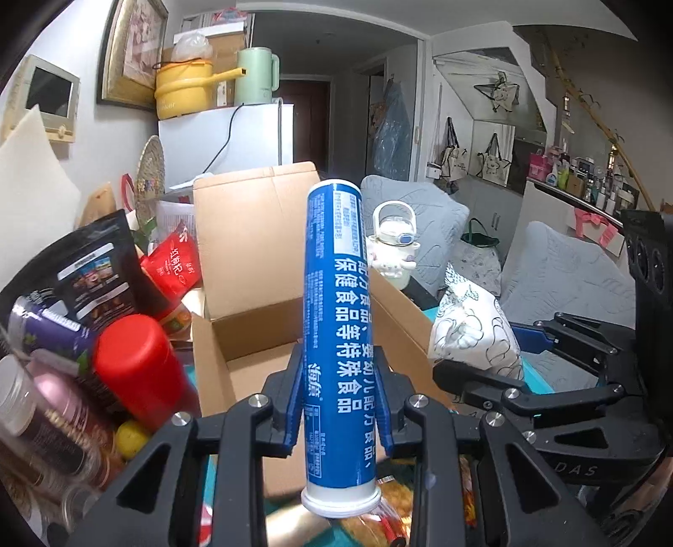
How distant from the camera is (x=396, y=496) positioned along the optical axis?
19.6 cm

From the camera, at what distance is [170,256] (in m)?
0.420

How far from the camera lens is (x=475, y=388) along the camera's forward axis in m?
0.104

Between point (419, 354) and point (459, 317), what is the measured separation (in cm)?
20.6

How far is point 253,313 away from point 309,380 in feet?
0.903

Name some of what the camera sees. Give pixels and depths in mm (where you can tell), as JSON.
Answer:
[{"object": "red-capped bottle", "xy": [139, 362], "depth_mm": 192}, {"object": "upright blue tube", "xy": [339, 320], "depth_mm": 94}, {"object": "red bag", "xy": [173, 261], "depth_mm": 411}, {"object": "black pouch", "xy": [99, 269]}]

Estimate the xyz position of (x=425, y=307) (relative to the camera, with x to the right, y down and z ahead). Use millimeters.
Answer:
(197, 49, 539)

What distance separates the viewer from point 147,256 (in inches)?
17.12

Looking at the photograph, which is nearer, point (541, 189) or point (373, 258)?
point (373, 258)

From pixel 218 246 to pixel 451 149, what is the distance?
200.0 cm

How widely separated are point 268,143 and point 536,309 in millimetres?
1028

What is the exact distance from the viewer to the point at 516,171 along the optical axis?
1.987 m

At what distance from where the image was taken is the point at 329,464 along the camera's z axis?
7.5cm

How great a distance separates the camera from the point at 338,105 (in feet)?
9.847

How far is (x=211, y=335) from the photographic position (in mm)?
295

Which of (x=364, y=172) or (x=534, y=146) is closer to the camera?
(x=534, y=146)

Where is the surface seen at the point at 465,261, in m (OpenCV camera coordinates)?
(0.890, -0.156, 1.605)

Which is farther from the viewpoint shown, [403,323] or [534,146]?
[534,146]
